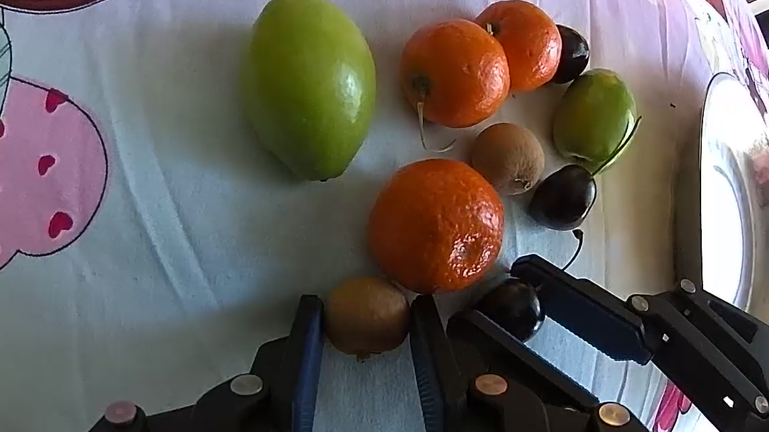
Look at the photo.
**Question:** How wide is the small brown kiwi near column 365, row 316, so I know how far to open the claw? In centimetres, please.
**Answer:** approximately 2.4 centimetres

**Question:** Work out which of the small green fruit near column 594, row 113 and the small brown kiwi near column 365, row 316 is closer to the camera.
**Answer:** the small brown kiwi

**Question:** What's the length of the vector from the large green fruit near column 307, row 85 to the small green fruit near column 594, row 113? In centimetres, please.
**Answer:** approximately 11.5 centimetres

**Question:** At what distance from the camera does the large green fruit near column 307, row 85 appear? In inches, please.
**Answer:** approximately 3.9 inches

